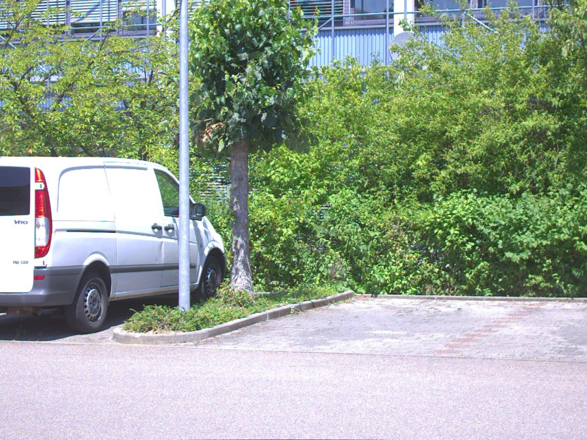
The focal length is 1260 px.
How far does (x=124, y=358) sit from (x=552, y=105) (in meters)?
8.55

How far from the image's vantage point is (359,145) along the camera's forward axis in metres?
19.0

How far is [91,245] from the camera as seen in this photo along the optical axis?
42.9ft

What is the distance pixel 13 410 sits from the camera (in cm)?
915

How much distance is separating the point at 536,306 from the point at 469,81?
11.3 ft

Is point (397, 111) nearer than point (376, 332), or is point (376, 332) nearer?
point (376, 332)

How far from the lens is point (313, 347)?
471 inches

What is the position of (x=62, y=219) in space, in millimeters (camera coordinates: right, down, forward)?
(-2338, -6, 12714)

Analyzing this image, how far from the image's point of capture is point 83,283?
43.0 feet

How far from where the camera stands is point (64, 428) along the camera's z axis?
27.9 feet

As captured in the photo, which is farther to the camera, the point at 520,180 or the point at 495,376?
the point at 520,180

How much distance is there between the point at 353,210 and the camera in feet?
57.5

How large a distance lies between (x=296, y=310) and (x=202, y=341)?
225 centimetres

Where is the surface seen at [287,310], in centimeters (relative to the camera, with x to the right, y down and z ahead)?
(-7, 101, 1423)

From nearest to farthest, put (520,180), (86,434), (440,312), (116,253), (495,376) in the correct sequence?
(86,434) → (495,376) → (116,253) → (440,312) → (520,180)

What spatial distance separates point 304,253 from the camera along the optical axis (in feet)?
57.2

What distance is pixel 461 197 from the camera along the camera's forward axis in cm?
1718

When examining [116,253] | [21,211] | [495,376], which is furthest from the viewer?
[116,253]

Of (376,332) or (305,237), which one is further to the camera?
(305,237)

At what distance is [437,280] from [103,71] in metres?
6.75

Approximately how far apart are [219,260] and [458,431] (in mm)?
8486

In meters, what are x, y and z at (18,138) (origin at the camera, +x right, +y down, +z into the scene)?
(-4.71, -1.39, 21.45)

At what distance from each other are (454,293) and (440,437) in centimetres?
890
